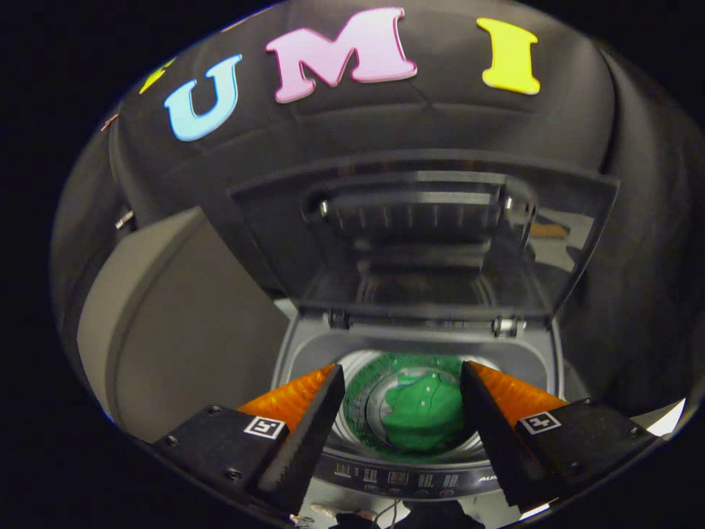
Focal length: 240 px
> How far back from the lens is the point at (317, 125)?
About 505 mm.
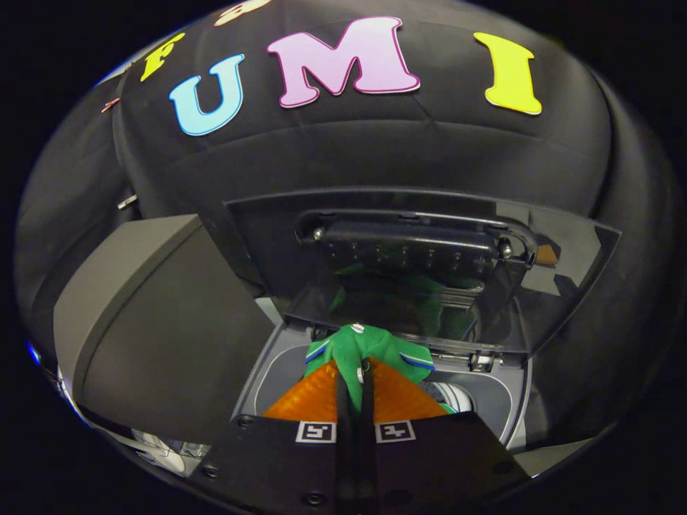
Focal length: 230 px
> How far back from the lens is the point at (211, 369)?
About 247 mm.
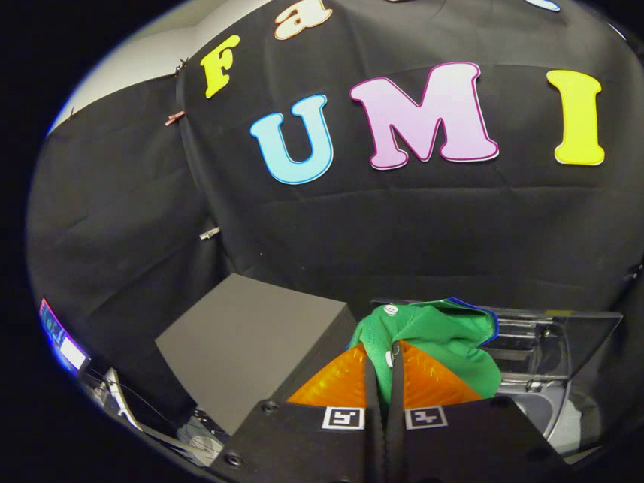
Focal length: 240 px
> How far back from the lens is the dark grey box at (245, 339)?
About 386 mm.
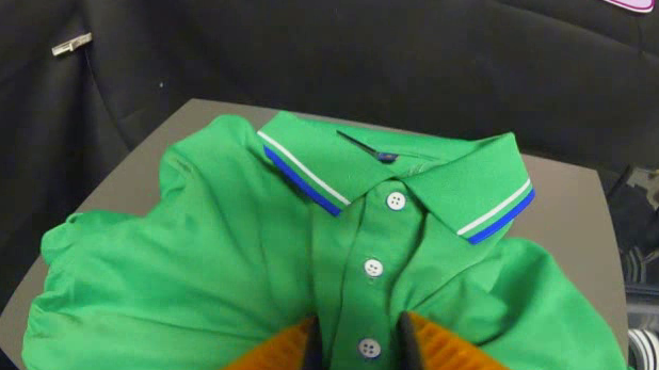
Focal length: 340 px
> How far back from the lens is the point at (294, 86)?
About 733 mm.
